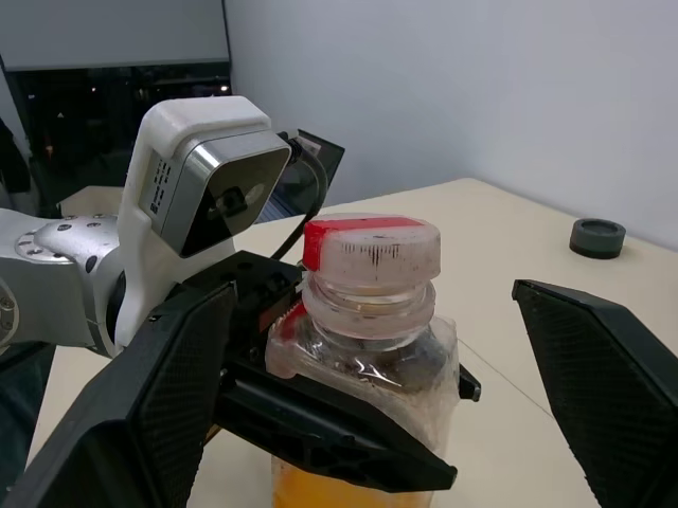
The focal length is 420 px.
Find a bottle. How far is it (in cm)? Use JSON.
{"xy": [363, 333], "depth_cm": 11.5}
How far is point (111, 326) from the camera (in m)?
0.167
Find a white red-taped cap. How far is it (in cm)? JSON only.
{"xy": [352, 249], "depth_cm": 10.9}
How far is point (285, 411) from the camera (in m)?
0.111
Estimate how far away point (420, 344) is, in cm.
12.1
